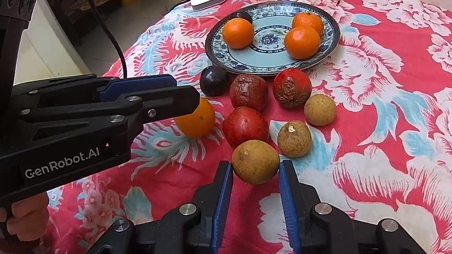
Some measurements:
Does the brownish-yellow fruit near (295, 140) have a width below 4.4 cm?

Yes

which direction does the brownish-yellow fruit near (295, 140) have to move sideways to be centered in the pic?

Left

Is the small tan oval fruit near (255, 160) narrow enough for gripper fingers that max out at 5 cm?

Yes

